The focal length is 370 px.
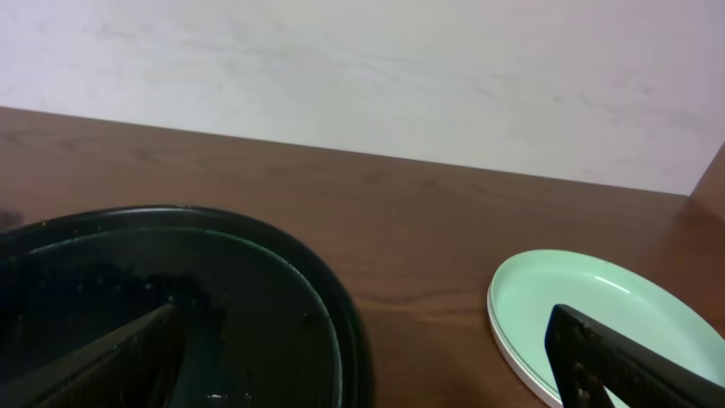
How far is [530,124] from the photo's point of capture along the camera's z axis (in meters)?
0.58

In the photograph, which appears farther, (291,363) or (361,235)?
(361,235)

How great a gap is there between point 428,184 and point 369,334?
0.977 ft

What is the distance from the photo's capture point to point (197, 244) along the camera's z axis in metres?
0.37

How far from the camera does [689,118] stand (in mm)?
562

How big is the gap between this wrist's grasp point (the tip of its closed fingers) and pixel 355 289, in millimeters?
253

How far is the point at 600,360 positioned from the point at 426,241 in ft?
1.15

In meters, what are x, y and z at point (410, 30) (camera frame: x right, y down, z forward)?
(0.073, -0.246, 0.523)

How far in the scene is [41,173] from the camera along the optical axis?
0.45 meters

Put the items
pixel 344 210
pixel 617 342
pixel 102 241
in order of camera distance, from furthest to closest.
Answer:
pixel 344 210, pixel 102 241, pixel 617 342

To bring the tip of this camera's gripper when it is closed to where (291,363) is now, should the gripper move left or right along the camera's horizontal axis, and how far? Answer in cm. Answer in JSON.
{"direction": "left", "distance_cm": 4.9}

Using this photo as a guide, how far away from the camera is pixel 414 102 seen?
57.4cm

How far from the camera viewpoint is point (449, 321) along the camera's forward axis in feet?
1.06

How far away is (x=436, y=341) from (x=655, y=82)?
0.53 meters

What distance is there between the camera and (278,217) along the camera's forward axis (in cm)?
43.1

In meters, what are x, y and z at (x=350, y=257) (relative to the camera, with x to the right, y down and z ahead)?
(-0.009, 0.058, 0.384)

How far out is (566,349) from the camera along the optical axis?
8.6 centimetres

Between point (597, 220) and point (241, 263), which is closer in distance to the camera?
point (241, 263)

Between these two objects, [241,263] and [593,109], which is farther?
[593,109]

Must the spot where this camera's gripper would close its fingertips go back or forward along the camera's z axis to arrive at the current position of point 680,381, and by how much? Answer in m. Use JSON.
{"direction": "back", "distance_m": 0.035}

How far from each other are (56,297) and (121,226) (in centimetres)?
8.6

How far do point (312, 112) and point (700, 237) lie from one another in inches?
23.16

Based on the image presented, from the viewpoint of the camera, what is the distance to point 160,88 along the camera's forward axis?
57.2cm

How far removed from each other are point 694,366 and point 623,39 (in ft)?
1.43

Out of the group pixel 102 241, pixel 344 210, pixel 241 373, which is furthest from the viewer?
pixel 344 210

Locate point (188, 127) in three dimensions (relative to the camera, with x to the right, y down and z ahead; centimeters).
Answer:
(-28.1, -12.3, 60.2)

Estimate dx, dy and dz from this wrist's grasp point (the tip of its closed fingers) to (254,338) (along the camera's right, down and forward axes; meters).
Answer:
(-0.081, 0.070, 0.187)
